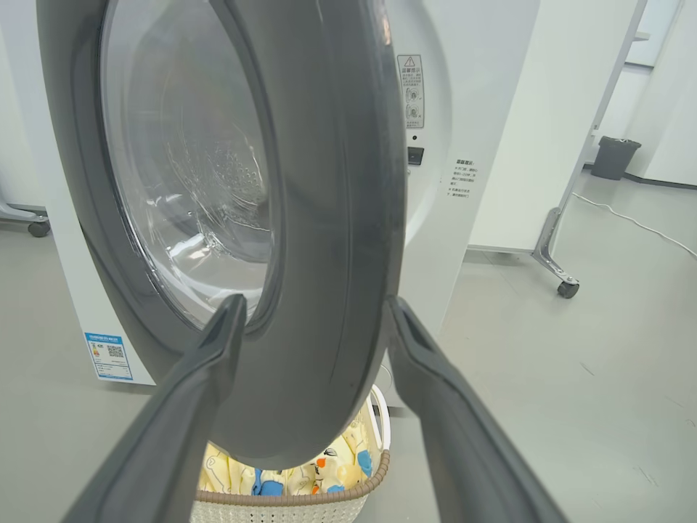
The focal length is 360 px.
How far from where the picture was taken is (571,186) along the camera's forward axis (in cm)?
120.0

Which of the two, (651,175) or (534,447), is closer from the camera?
(534,447)

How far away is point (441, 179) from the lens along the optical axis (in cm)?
45.5

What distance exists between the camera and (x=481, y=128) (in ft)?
1.408

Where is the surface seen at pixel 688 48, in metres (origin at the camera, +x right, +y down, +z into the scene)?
(2.278, -1.428, 2.434)

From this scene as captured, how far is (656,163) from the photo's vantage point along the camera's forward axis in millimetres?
2734

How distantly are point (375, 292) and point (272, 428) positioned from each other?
130 mm

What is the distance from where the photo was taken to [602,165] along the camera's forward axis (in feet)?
8.638

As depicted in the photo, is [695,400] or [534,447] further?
[695,400]

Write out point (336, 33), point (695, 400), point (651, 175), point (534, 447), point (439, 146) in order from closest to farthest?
1. point (336, 33)
2. point (439, 146)
3. point (534, 447)
4. point (695, 400)
5. point (651, 175)

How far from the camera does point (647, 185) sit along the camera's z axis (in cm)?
279.8

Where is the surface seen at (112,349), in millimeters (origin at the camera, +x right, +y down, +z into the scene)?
(-400, 151, 565)

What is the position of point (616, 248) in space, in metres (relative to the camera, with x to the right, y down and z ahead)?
(1.133, -0.057, 1.597)

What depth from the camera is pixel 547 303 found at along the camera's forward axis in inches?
43.89

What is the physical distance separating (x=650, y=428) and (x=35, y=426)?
112.9cm

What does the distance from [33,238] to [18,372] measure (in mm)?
663

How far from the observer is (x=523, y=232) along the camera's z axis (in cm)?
125.9

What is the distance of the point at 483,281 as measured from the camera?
1.189 metres

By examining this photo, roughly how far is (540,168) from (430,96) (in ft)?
2.935

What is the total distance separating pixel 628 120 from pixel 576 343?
277.5cm

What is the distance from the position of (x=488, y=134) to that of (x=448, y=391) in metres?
0.423

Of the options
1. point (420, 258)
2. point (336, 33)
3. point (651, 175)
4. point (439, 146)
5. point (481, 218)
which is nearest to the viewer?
point (336, 33)

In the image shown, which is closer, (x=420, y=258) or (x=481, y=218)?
(x=420, y=258)
